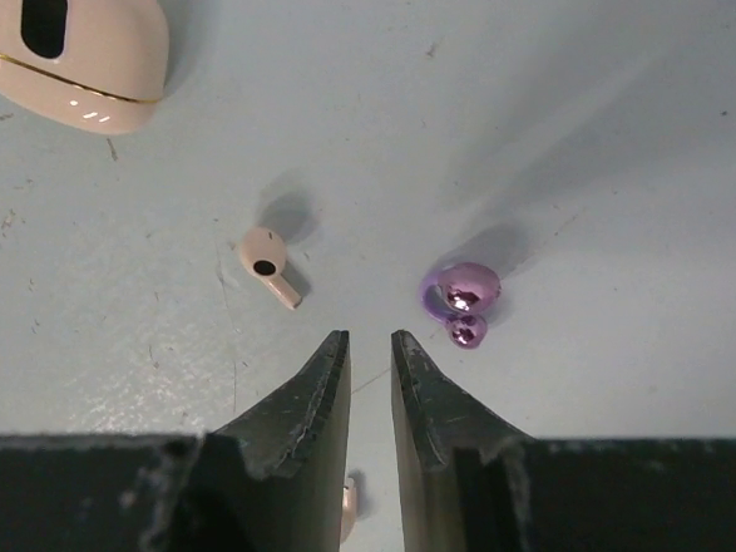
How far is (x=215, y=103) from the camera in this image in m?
0.166

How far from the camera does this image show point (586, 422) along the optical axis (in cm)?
19.4

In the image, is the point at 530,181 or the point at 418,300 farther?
the point at 418,300

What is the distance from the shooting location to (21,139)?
181 mm

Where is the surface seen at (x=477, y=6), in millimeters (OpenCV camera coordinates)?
(29, -72, 144)

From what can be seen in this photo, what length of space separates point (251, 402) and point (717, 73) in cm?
18.8

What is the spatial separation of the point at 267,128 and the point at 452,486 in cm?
14.3

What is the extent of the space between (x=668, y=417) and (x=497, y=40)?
0.462ft

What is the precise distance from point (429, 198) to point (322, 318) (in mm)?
58

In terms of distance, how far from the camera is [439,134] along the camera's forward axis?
160mm

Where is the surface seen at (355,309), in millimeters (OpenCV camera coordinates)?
(-4, 12, 189)

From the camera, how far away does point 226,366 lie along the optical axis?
208 mm

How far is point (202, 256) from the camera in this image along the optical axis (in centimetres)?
18.9

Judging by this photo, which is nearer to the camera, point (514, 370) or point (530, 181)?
point (530, 181)

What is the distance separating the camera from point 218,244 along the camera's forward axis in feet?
0.611

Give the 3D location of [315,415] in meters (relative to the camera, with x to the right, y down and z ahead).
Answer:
(-0.008, 0.022, 0.086)

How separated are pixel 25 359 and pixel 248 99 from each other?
0.488 feet

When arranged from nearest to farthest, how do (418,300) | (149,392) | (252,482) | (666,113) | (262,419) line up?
(252,482) < (262,419) < (666,113) < (418,300) < (149,392)

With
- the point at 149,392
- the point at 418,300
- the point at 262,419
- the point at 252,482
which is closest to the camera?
the point at 252,482

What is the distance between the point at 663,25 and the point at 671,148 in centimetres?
3.3

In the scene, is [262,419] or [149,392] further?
[149,392]

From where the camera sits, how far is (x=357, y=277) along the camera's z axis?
0.184 m

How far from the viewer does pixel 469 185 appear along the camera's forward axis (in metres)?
0.165
